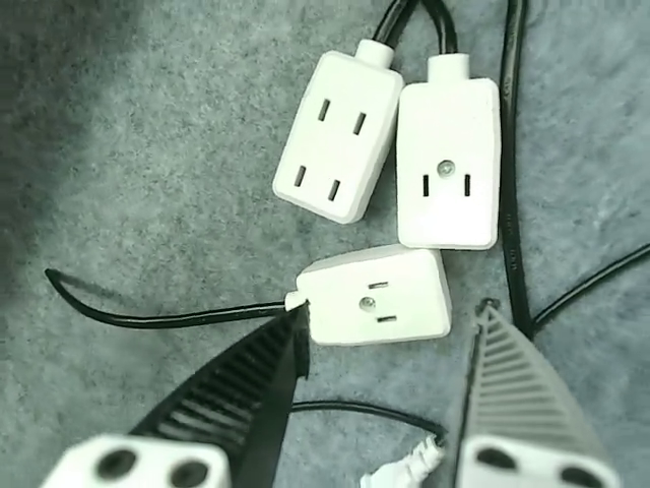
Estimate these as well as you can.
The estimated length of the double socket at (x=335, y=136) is 5.4 centimeters.
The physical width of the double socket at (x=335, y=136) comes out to 3.0 centimeters.
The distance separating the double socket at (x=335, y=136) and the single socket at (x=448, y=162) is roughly 3.4 centimeters.
